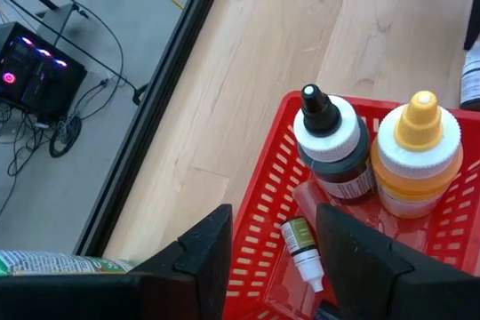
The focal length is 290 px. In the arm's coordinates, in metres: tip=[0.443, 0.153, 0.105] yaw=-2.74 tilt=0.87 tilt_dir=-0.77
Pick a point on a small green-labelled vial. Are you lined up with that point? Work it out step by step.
Small green-labelled vial: pixel (301, 253)
Going straight down, the gripper lands at: (325, 248)
Error right in the image ~ -0.012 m
Error up in the image ~ -0.005 m
Image right, in the arm's axes = (cos(yaw), sin(yaw)) = (cos(-2.74), sin(-2.74)) = (-0.920, -0.391)
Image up, in the arm's axes = (-sin(yaw), cos(yaw)) = (0.391, -0.920)
Move = error right * image right + error up * image up = -0.012 * (-0.920, -0.391) + (-0.005) * (0.391, -0.920) = (0.009, 0.009) m
Goal = tip + move = (0.443, 0.153) + (0.009, 0.009) = (0.452, 0.162) m
Length of the move = sqrt(0.009**2 + 0.009**2) = 0.013 m
Lined up (within 0.02 m)? 0.013 < 0.02, so yes
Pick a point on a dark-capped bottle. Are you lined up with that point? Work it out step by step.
Dark-capped bottle: pixel (332, 152)
Going straight down, the gripper lands at: (325, 248)
Error right in the image ~ 0.024 m
Error up in the image ~ 0.025 m
Image right, in the arm's axes = (cos(yaw), sin(yaw)) = (cos(-2.74), sin(-2.74)) = (-0.920, -0.391)
Image up, in the arm's axes = (-sin(yaw), cos(yaw)) = (0.391, -0.920)
Move = error right * image right + error up * image up = 0.024 * (-0.920, -0.391) + 0.025 * (0.391, -0.920) = (-0.012, -0.032) m
Goal = tip + move = (0.443, 0.153) + (-0.012, -0.032) = (0.431, 0.121) m
Length of the move = sqrt((-0.012)**2 + (-0.032)**2) = 0.034 m
Lined up (within 0.02 m)? 0.034 >= 0.02, so no
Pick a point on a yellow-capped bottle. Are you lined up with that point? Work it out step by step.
Yellow-capped bottle: pixel (420, 152)
Going straight down, the gripper lands at: (325, 248)
Error right in the image ~ 0.054 m
Error up in the image ~ 0.016 m
Image right, in the arm's axes = (cos(yaw), sin(yaw)) = (cos(-2.74), sin(-2.74)) = (-0.920, -0.391)
Image up, in the arm's axes = (-sin(yaw), cos(yaw)) = (0.391, -0.920)
Move = error right * image right + error up * image up = 0.054 * (-0.920, -0.391) + 0.016 * (0.391, -0.920) = (-0.043, -0.036) m
Goal = tip + move = (0.443, 0.153) + (-0.043, -0.036) = (0.400, 0.117) m
Length of the move = sqrt((-0.043)**2 + (-0.036)**2) = 0.056 m
Lined up (within 0.02 m)? 0.056 >= 0.02, so no
